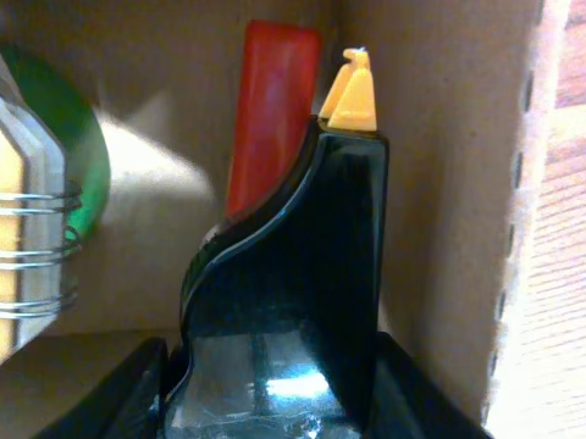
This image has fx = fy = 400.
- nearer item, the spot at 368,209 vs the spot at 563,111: The spot at 368,209.
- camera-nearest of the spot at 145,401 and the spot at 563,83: The spot at 145,401.
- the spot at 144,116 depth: 13.8 centimeters.
